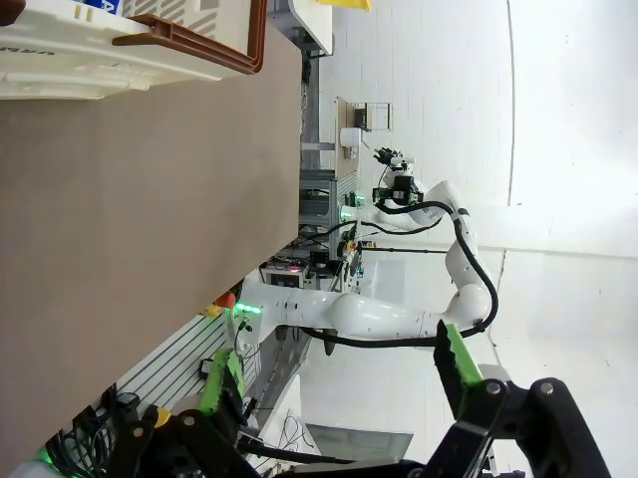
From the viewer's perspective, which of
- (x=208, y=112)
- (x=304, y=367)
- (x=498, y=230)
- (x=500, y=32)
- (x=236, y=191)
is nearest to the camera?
(x=208, y=112)

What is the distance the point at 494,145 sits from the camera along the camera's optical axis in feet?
11.494

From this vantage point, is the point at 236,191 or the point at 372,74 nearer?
the point at 236,191

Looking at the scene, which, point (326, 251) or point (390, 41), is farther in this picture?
point (390, 41)

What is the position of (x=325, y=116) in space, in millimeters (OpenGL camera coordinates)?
(47, 1516, -4076)

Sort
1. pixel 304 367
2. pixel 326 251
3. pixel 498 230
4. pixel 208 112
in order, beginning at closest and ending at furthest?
1. pixel 208 112
2. pixel 326 251
3. pixel 498 230
4. pixel 304 367

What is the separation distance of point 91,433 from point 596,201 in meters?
4.520

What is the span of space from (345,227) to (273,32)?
6.543 ft

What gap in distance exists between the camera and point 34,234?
27.0 centimetres

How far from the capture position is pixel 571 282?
11.778 feet

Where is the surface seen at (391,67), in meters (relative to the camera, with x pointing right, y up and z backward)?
(0.770, 1.960, -3.613)

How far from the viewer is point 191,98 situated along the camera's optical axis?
1.685 ft

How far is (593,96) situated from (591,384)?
3164 millimetres

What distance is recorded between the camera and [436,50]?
3.371 m

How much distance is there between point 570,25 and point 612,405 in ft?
13.377

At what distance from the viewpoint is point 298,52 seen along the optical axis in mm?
991

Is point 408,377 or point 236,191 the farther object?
point 408,377

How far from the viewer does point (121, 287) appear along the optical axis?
1.329 ft

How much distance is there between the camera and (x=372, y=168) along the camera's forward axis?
3.925 m

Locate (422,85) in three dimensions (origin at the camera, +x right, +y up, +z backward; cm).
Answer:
(109.2, 173.3, -356.2)

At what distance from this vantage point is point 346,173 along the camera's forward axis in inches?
107.86

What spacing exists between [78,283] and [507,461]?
3.245 m

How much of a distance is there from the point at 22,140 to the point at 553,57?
4.314 meters
